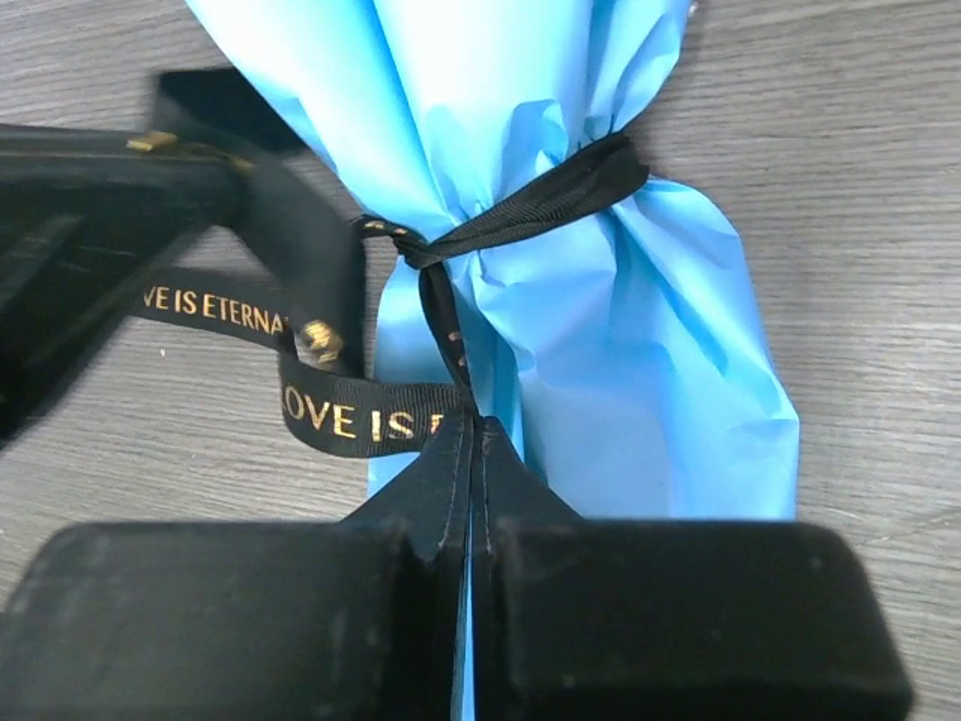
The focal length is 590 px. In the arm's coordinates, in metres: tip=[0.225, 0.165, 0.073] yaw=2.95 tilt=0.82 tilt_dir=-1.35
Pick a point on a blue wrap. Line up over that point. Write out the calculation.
Blue wrap: pixel (619, 356)
Where the gripper would land: (541, 390)
Gap right in the image ~ 0.030 m
Gap up in the image ~ 0.016 m
Image right, in the arm's axes = (cos(yaw), sin(yaw)) = (cos(2.95), sin(2.95)) = (-0.982, 0.190)
Image up, in the arm's axes = (-sin(yaw), cos(yaw)) = (-0.190, -0.982)
Move = gap right * image right + gap up * image up = 0.030 * (-0.982, 0.190) + 0.016 * (-0.190, -0.982) = (-0.033, -0.010) m
New position = tip + move = (0.225, 0.165) + (-0.033, -0.010) = (0.192, 0.155) m
Length of the move = sqrt((-0.033)**2 + (-0.010)**2) = 0.034 m
Lined up before moving (within 0.02 m)? 0.034 >= 0.02, so no
